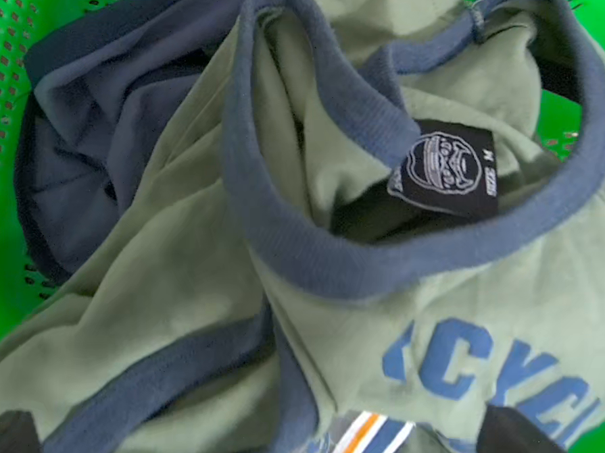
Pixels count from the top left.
Which is at a greater distance from the camera, the surface at (x=256, y=1) or the surface at (x=384, y=5)? Answer in a sentence.
Answer:
The surface at (x=384, y=5) is further.
Which is at a greater distance from the camera, the surface at (x=493, y=294) or the surface at (x=78, y=210)? Answer in a sentence.
Answer:
The surface at (x=78, y=210) is further.
Which is at a greater distance from the camera, the surface at (x=536, y=51) or the surface at (x=307, y=208)? Answer in a sentence.
Answer:
The surface at (x=536, y=51) is further.
Tell me the distance between the surface at (x=384, y=5) and the surface at (x=493, y=294). Tell me briefly.
Answer:
Roughly 11.9 cm.
Check whether the distance from the camera to the surface at (x=438, y=159) is below 7.8 cm. Reply YES or NO.
Answer:
NO
Say how far the surface at (x=78, y=210) is from the surface at (x=256, y=1). Tell me briefly.
Answer:
~13.5 cm
